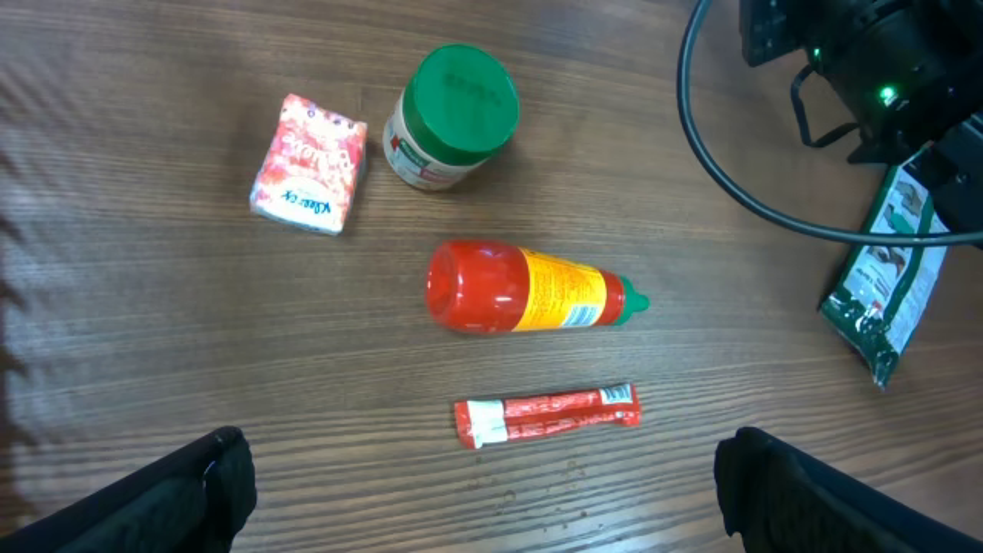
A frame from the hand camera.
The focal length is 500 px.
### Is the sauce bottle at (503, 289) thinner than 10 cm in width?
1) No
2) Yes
2)

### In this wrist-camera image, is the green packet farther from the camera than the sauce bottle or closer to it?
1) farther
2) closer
1)

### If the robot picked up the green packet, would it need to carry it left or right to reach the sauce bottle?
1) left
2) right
1)

